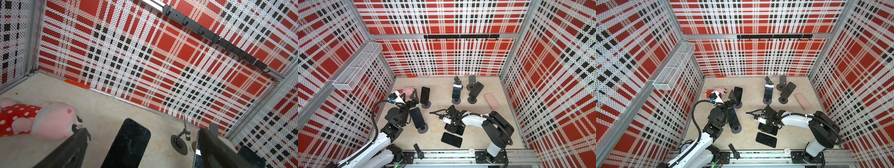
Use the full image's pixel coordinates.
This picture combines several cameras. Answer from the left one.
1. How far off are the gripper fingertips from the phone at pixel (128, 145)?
20.3 cm
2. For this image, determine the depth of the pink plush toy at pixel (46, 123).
28.2 cm
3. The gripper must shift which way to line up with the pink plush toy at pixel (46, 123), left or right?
Left
